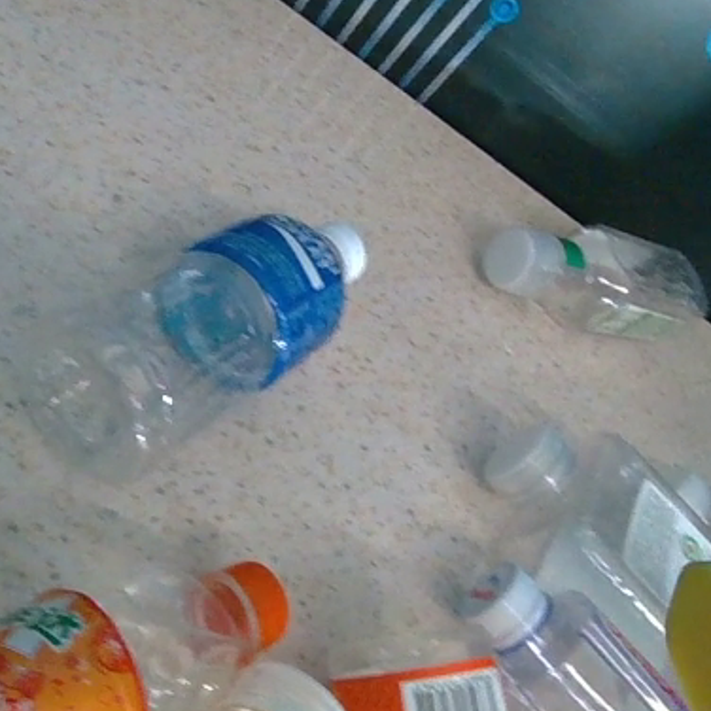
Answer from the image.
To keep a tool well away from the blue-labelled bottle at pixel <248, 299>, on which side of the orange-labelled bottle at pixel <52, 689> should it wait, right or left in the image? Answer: left
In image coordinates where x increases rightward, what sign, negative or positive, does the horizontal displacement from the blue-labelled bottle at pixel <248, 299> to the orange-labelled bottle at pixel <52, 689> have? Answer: negative
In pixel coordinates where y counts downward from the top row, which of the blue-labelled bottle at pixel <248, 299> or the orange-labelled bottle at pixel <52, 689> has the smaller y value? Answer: the blue-labelled bottle
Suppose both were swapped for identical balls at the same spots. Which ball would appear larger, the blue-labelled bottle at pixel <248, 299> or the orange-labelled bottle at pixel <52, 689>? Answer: the orange-labelled bottle
